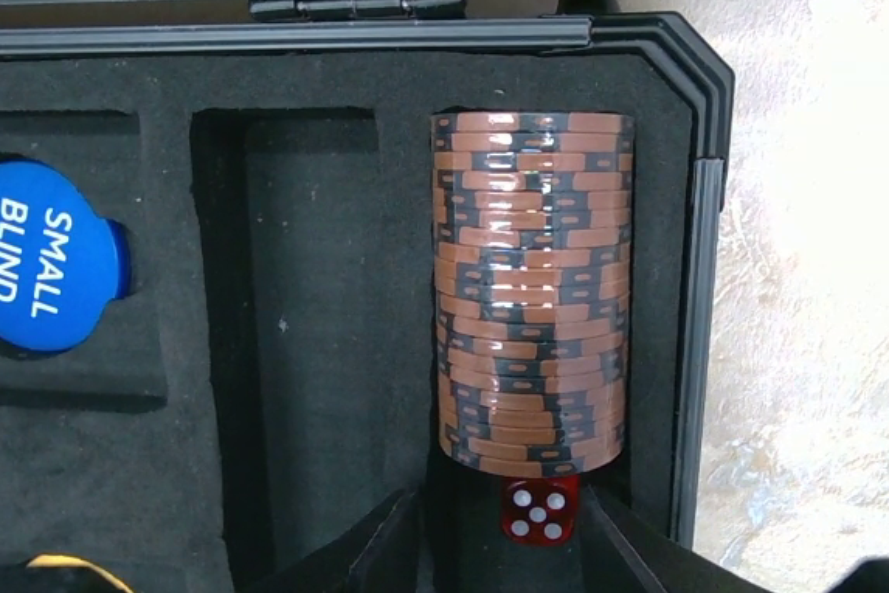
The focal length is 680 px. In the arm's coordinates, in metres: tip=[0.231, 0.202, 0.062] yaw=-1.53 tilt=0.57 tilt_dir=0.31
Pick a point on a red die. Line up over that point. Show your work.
Red die: pixel (539, 500)
Where the gripper would land: (503, 483)
Offset right in the image ≈ 0.008 m
Offset up in the image ≈ -0.004 m
Image right, in the arm's axes = (cos(yaw), sin(yaw)) = (cos(-1.53), sin(-1.53)) = (0.041, -0.999)
Image up, in the arm's axes = (-sin(yaw), cos(yaw)) = (0.999, 0.041)
Move = offset right × image right + offset up × image up = 0.008 × (0.041, -0.999) + (-0.004) × (0.999, 0.041) = (-0.004, -0.008) m
Goal = tip + move = (0.231, 0.202) + (-0.004, -0.008) = (0.227, 0.194) m
Distance to move = √((-0.004)² + (-0.008)²) = 0.009 m
Lined up already (within 0.02 m)? 0.009 < 0.02, so yes
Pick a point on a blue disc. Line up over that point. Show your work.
Blue disc: pixel (38, 252)
Where the gripper would land: (503, 483)
Offset right in the image ≈ -0.121 m
Offset up in the image ≈ 0.050 m
Image right, in the arm's axes = (cos(yaw), sin(yaw)) = (cos(-1.53), sin(-1.53)) = (0.041, -0.999)
Image up, in the arm's axes = (-sin(yaw), cos(yaw)) = (0.999, 0.041)
Move = offset right × image right + offset up × image up = -0.121 × (0.041, -0.999) + 0.050 × (0.999, 0.041) = (0.045, 0.123) m
Goal = tip + move = (0.231, 0.202) + (0.045, 0.123) = (0.276, 0.325) m
Distance to move = √(0.045² + 0.123²) = 0.131 m
Lined up already (within 0.02 m)? 0.131 ≥ 0.02, so no
